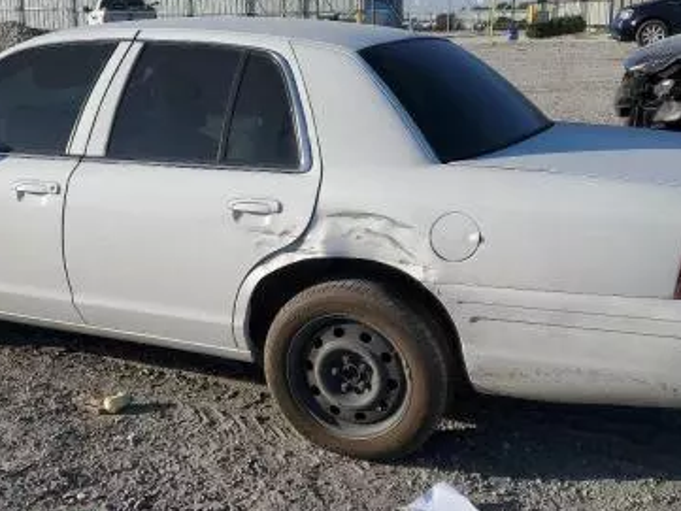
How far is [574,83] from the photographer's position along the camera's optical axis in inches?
736

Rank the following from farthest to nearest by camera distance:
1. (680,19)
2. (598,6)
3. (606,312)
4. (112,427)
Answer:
(598,6), (680,19), (112,427), (606,312)

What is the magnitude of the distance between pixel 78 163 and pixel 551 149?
192 cm

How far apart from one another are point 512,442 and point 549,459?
0.60 feet

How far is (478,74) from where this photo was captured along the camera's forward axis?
4683 mm

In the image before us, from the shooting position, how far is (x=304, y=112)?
13.0 feet

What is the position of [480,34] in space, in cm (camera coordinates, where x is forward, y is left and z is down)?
(3963, -517, -823)

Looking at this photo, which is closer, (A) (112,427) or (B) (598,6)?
(A) (112,427)

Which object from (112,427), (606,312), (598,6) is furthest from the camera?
(598,6)

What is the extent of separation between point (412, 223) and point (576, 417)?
1.26 meters

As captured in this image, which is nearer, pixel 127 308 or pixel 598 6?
pixel 127 308

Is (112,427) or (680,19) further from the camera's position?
(680,19)

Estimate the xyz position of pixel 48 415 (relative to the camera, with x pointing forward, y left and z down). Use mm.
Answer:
(4259, 1230, 675)

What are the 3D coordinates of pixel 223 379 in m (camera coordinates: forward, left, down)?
(4.71, 0.54, 0.57)

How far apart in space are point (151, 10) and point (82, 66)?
33.6m

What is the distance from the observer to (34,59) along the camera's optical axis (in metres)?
4.55

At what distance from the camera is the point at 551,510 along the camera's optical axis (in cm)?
363

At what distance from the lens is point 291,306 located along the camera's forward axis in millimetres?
3904

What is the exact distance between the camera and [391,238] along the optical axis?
3725 mm

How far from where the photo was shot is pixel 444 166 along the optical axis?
3765mm

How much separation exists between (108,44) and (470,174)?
1.75m

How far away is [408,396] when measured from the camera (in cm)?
380

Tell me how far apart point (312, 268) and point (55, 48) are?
161 cm
